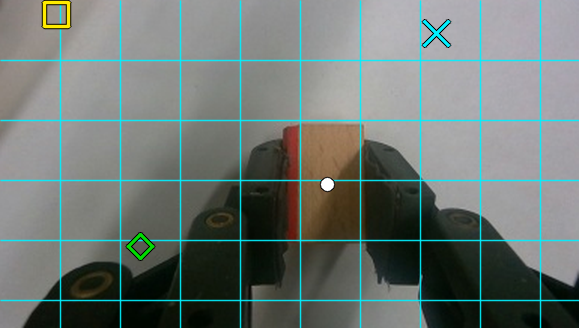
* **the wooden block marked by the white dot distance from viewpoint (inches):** 3.4
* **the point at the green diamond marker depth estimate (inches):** 4.4
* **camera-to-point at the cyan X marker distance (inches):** 5.0
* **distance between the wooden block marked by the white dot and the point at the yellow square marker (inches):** 5.0
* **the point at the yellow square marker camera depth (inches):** 5.0
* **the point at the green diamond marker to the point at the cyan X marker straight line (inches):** 5.3
